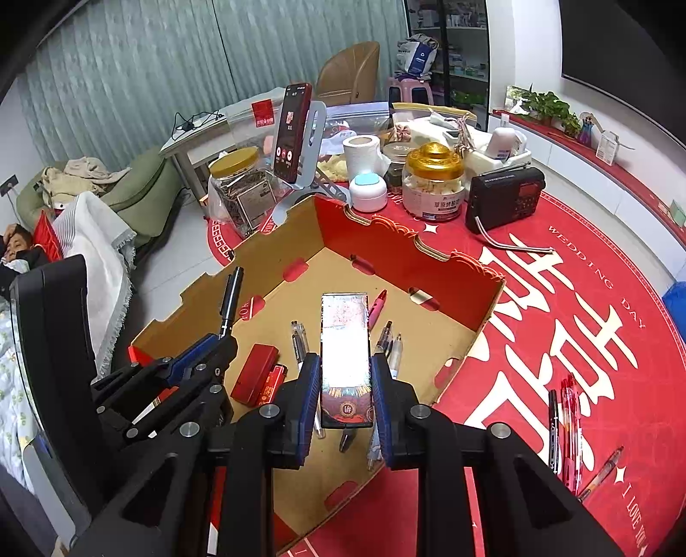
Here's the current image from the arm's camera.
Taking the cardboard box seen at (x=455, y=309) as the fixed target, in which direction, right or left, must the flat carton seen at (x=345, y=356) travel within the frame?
Right.
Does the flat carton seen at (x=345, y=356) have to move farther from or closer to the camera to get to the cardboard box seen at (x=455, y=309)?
Farther.
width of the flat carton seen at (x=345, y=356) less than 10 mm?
No.
